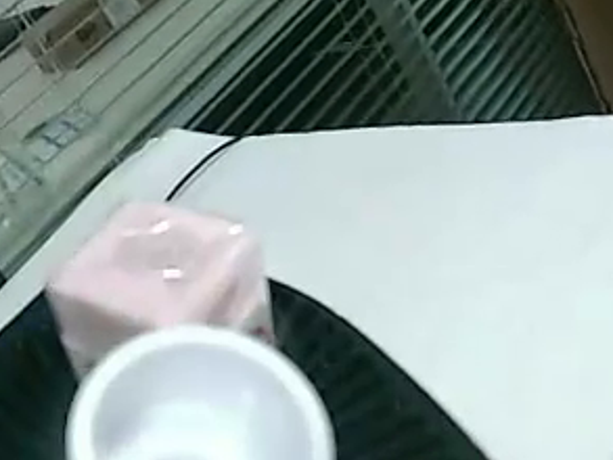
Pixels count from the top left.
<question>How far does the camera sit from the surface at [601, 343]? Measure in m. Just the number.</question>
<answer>0.312</answer>
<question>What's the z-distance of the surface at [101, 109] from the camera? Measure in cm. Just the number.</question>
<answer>73.0</answer>
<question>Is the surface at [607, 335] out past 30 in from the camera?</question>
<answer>No</answer>
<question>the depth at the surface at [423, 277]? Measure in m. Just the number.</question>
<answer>0.361</answer>
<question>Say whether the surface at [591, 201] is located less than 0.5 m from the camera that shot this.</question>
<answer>Yes</answer>
